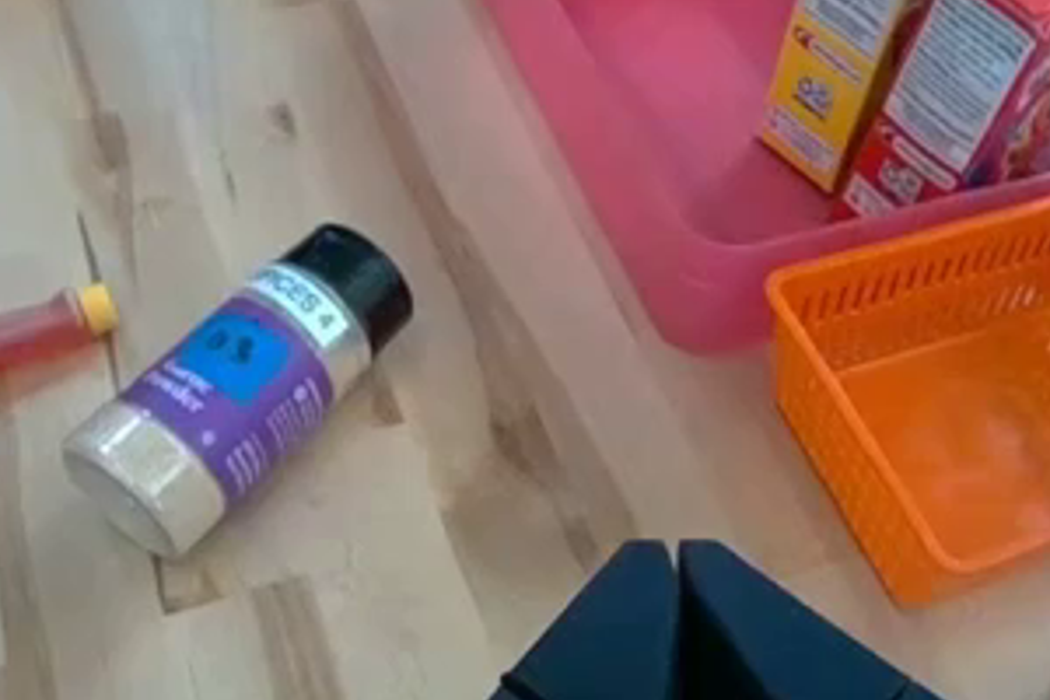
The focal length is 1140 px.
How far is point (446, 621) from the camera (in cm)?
34.5
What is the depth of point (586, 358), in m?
0.407
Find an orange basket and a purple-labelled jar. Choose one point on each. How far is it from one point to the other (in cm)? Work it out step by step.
Orange basket: pixel (1034, 379), depth ~ 42.2 cm
Purple-labelled jar: pixel (180, 449), depth ~ 31.8 cm
Difference across the image ~ 28.2 cm
Depth difference = 42.2 - 31.8 = 10.4 cm
Distance = sqrt(difference across the image**2 + depth difference**2) = sqrt(28.2**2 + 10.4**2) = 30.1 cm
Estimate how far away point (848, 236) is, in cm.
36.7
